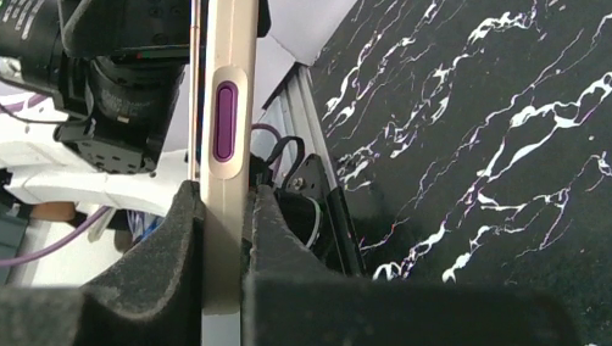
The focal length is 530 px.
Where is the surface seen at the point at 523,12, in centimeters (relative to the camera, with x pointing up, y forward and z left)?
(12.6, 41.9, -16.9)

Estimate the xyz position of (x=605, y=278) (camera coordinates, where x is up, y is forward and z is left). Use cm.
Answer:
(-5.6, 30.2, -15.9)

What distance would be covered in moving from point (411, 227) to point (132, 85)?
257 mm

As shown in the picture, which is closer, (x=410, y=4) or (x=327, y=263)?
(x=327, y=263)

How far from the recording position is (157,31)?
225 mm

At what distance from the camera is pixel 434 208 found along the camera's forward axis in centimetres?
43.0

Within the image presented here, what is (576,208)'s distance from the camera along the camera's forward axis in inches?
12.98

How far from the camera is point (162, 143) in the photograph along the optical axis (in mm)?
365

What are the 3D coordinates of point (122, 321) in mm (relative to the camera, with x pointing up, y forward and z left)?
(-12, 43, 15)

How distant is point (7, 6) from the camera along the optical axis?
28.0 cm

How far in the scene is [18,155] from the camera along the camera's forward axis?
425 mm

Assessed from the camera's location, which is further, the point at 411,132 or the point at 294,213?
the point at 294,213

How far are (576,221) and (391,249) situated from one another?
0.161 meters

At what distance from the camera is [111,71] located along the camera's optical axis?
0.921ft

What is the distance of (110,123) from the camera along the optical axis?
336mm

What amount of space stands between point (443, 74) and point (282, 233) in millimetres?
408

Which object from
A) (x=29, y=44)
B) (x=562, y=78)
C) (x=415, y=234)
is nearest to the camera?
(x=29, y=44)

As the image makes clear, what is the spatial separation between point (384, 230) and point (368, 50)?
0.233 metres

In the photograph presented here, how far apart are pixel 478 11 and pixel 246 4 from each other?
41.1 cm

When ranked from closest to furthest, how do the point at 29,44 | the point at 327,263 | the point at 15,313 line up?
the point at 15,313 → the point at 29,44 → the point at 327,263

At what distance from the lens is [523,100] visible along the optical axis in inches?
15.42

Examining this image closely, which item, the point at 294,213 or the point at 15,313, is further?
the point at 294,213

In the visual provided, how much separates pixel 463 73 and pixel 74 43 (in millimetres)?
342
